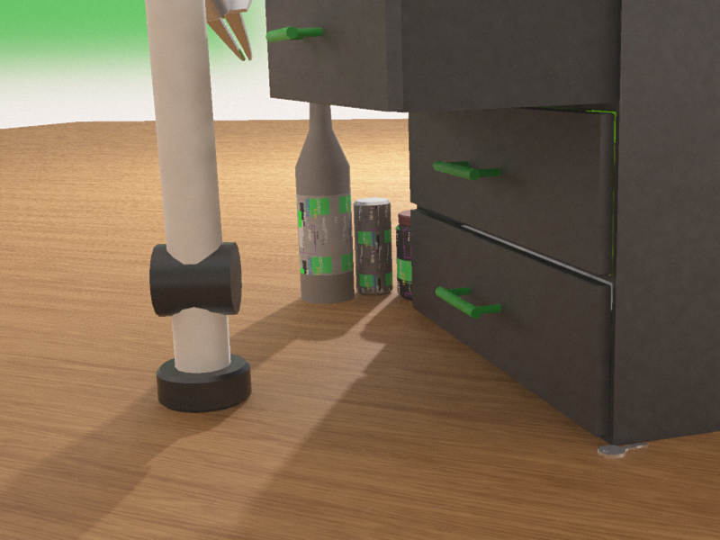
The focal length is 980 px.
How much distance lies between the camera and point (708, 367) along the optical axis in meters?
0.83

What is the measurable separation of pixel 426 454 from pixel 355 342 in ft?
1.16

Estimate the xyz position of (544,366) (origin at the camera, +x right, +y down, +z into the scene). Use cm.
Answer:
(17.2, 9.0, 90.9)

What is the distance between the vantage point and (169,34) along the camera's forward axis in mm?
870

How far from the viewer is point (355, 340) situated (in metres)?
1.17

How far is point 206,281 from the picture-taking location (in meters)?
0.92

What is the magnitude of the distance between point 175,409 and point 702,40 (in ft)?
1.88

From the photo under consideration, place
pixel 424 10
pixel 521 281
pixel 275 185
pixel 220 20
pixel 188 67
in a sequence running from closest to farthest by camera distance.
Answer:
pixel 424 10 < pixel 188 67 < pixel 521 281 < pixel 220 20 < pixel 275 185

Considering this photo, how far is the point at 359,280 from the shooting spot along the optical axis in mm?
1391

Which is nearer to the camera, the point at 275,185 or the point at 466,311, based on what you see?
the point at 466,311

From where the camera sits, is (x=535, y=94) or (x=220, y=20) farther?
(x=220, y=20)

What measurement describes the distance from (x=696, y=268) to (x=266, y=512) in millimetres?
401

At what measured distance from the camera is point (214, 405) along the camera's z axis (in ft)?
3.07

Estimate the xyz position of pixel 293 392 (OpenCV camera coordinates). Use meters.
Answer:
(-0.067, 0.124, 0.986)

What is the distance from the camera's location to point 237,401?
0.95 m

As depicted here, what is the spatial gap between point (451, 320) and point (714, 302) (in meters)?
0.38

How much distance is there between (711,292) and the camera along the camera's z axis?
32.23 inches
